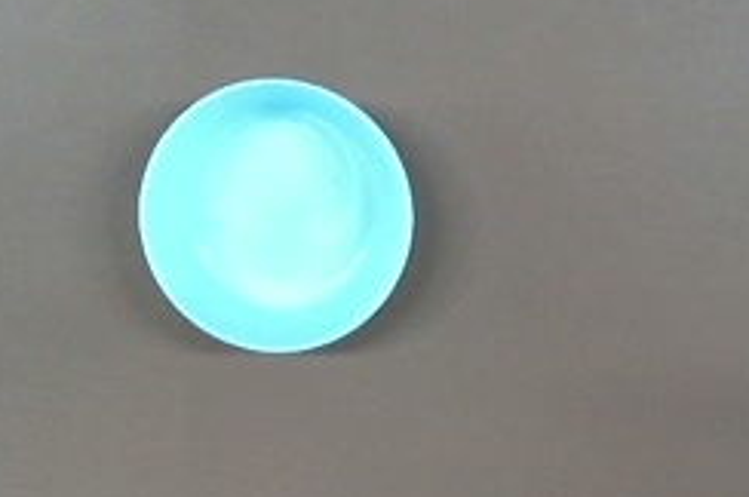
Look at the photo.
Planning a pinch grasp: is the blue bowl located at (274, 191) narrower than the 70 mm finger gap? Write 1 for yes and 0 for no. 0
